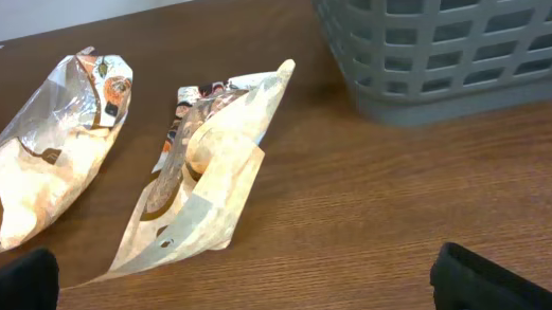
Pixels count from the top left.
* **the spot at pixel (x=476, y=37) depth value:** 21.3 centimetres
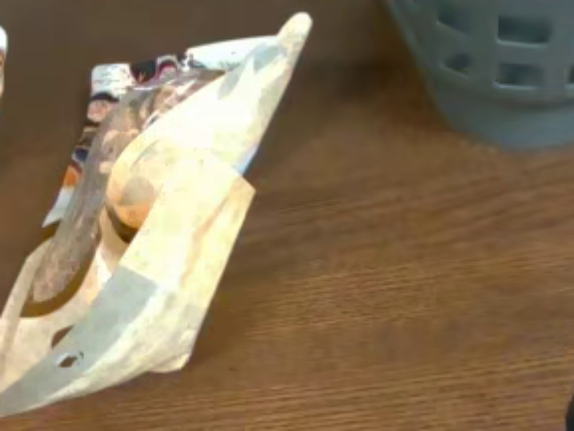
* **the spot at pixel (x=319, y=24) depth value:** 38.4 centimetres
